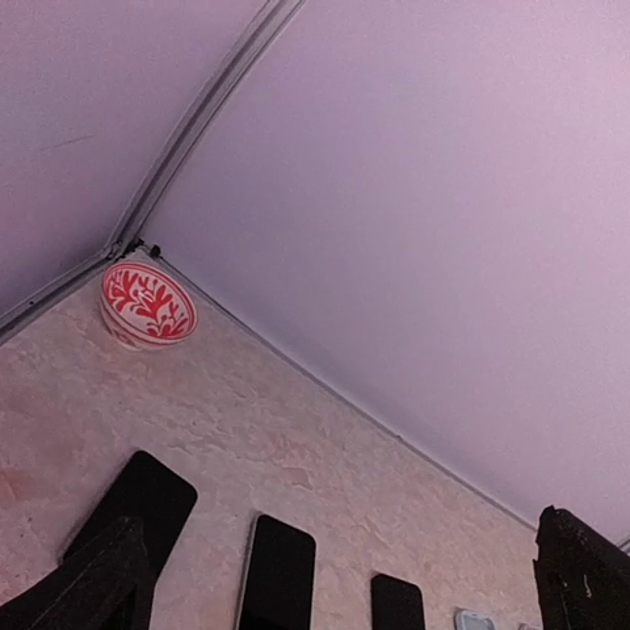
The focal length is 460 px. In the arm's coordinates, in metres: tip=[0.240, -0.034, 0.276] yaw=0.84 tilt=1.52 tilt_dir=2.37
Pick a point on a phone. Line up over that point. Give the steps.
Phone: pixel (277, 591)
Going straight down, the gripper lands: below the image
Error right in the image ~ 0.148 m
Error up in the image ~ 0.136 m
Image right, in the arm's axes = (cos(yaw), sin(yaw)) = (cos(0.84), sin(0.84)) = (0.667, 0.745)
Image up, in the arm's axes = (-sin(yaw), cos(yaw)) = (-0.745, 0.667)
Move = error right * image right + error up * image up = 0.148 * (0.667, 0.745) + 0.136 * (-0.745, 0.667) = (-0.003, 0.201) m
Target = tip + move = (0.240, -0.034) + (-0.003, 0.201) = (0.237, 0.167) m
Distance to move = sqrt((-0.003)**2 + 0.201**2) = 0.201 m
Lined up already (within 0.02 m)? 0.201 >= 0.02, so no
